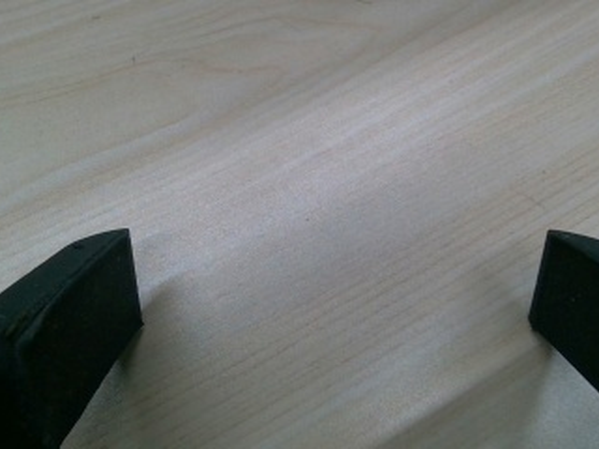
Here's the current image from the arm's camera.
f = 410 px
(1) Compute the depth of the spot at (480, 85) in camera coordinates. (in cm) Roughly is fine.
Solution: 13 cm
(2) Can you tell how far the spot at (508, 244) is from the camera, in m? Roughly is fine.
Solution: 0.11 m
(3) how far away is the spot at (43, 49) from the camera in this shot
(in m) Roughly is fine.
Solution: 0.14 m
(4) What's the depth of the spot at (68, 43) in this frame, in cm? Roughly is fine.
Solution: 14 cm
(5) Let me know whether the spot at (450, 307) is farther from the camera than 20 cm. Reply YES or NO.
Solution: NO
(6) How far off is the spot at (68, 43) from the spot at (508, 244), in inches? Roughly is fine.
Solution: 6 in
